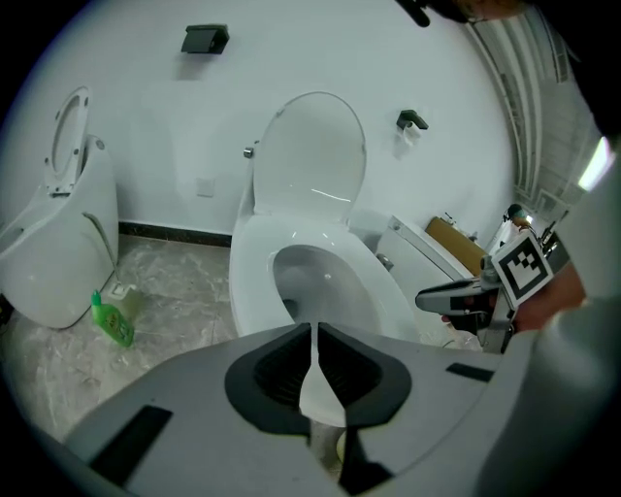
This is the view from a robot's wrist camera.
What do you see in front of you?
A bathroom display or washroom area with white toilets against a white wall, a green bottle on the grey marbled floor, and a hand-held gripper with a black-and-white marker on the right.

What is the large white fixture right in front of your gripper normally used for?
Going to the bathroom.

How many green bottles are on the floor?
There is one green bottle on the floor.

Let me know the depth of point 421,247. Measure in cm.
64.7

